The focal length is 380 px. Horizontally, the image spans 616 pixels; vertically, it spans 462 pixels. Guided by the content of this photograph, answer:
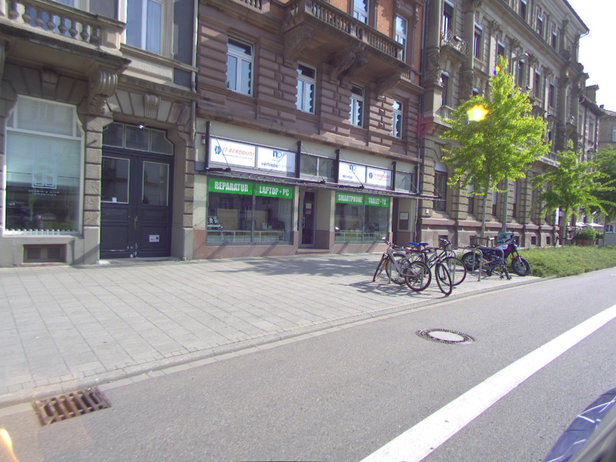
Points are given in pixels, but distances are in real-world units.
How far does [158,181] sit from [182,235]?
103 inches

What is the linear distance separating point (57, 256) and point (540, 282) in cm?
1309

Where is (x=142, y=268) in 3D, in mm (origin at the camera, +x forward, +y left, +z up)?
(9380, 4169, -898)

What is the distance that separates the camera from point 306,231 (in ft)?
53.6

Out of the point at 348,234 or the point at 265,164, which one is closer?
the point at 265,164

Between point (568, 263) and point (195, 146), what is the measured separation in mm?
13848

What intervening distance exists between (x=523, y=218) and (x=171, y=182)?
85.5ft

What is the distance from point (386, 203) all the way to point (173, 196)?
9.86 meters

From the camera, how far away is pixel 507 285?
10375 millimetres

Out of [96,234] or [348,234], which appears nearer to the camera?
[96,234]

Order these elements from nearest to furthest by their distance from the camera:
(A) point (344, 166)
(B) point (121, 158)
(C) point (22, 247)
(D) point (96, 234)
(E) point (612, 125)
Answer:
1. (C) point (22, 247)
2. (D) point (96, 234)
3. (B) point (121, 158)
4. (A) point (344, 166)
5. (E) point (612, 125)

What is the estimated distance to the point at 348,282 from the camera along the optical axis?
9.12 meters

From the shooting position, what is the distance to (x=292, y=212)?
45.6 ft

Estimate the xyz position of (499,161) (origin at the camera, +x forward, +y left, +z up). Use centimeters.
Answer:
(1486, -718, 252)

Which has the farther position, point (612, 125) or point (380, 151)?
point (612, 125)

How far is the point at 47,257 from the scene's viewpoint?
8906mm

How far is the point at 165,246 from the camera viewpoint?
1154 centimetres

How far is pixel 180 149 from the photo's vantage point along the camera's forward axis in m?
11.3

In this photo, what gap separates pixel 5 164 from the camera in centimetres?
827

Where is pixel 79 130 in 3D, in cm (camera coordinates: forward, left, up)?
(942, 586, 249)

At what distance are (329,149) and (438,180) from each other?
353 inches

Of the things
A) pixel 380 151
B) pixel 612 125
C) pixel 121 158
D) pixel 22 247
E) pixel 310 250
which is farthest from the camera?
pixel 612 125

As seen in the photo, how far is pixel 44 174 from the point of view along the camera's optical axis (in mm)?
8961
